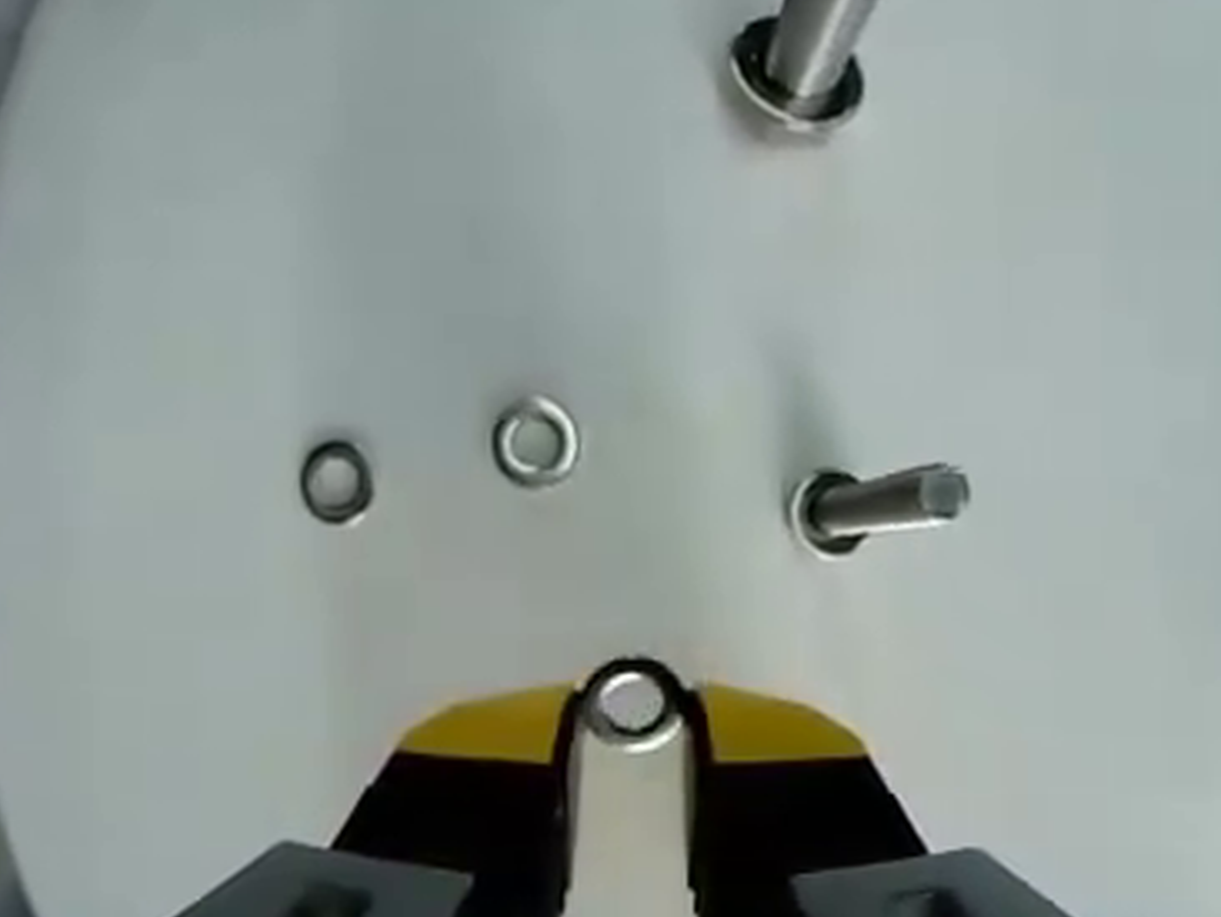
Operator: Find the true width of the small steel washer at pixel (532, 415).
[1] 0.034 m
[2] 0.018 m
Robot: 2
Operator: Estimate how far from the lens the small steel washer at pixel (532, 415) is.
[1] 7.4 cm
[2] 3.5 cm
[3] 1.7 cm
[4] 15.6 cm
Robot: 4
